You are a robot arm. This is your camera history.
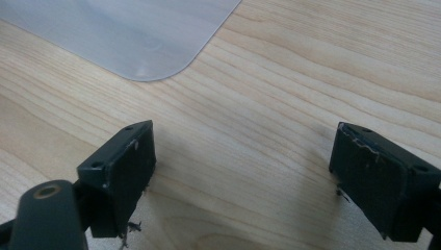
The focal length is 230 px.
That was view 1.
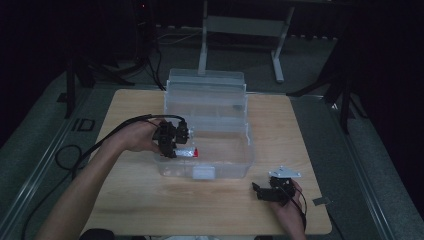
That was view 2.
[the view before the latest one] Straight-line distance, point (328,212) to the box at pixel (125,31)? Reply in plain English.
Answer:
It's about 18.2cm.
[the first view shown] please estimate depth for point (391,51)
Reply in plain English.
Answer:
About 15.8cm.
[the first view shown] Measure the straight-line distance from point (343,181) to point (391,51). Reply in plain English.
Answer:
Close to 12.3cm.
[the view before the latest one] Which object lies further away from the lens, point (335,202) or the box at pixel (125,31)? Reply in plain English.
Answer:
That would be the box at pixel (125,31).
